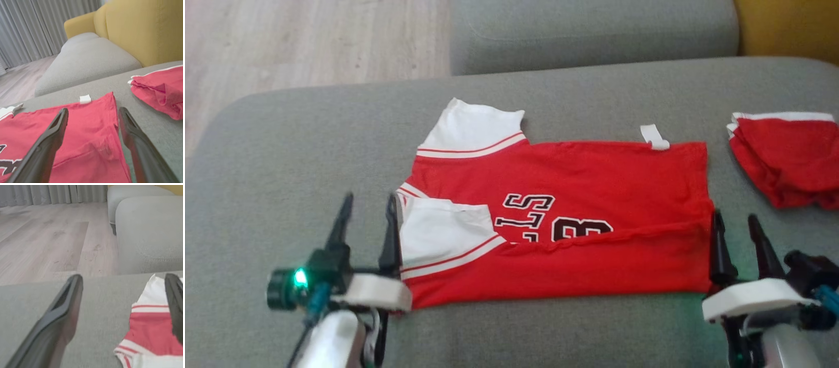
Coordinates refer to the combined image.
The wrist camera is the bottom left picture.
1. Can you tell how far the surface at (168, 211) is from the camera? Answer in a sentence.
I'd estimate 90.7 cm.
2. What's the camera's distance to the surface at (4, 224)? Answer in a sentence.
Its depth is about 248.9 cm.
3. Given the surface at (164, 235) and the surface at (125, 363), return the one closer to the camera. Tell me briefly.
The surface at (125, 363), I think.
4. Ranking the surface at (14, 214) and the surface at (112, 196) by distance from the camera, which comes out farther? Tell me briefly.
The surface at (14, 214), by depth.
